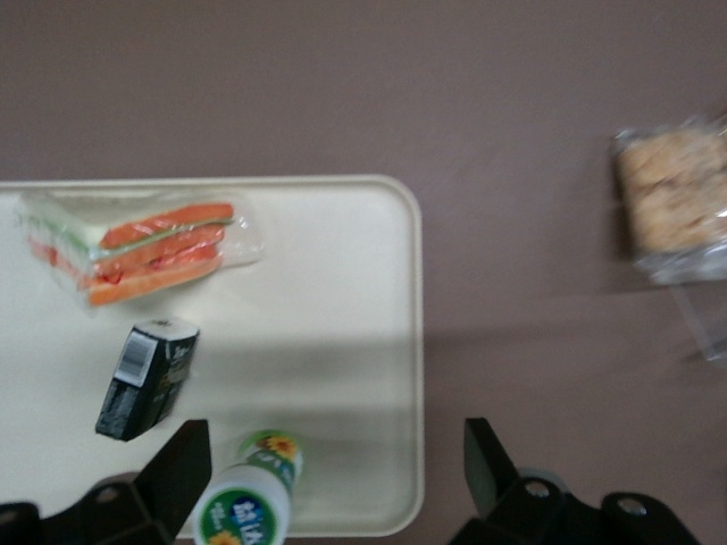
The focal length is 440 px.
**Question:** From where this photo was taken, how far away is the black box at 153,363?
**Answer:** 11.0in

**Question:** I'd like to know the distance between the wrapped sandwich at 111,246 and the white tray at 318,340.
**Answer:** 6.1in

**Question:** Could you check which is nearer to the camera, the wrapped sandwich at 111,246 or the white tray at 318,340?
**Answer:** the wrapped sandwich

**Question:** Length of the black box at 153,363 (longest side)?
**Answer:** 3.3in

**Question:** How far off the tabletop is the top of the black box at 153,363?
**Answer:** 2.2in

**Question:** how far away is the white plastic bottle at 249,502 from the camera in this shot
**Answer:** 9.7in

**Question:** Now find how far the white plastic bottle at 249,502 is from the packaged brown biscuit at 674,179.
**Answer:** 13.4in

